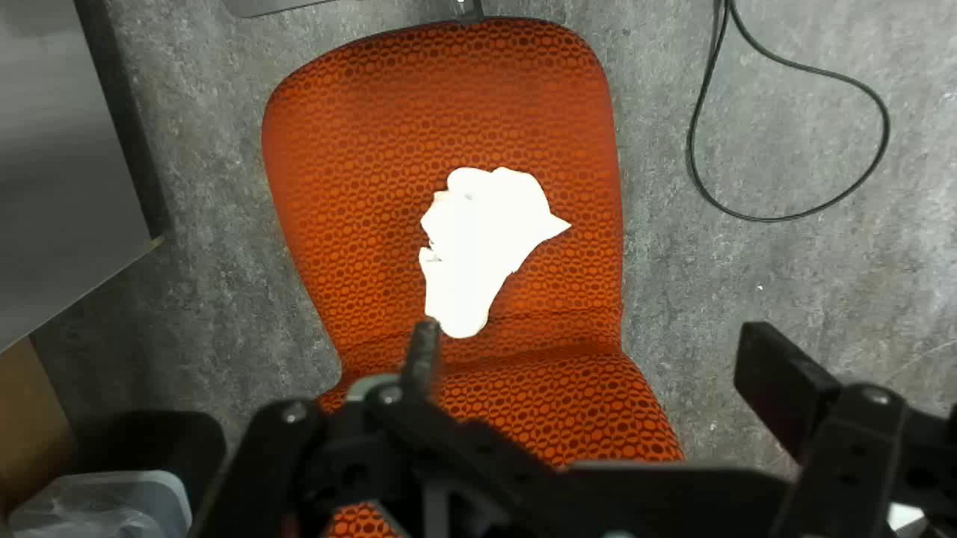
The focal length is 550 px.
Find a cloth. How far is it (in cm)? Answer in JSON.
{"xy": [490, 219], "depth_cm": 75.7}
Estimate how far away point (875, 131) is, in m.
1.21
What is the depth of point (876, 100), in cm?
117.9
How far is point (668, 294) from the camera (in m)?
1.40
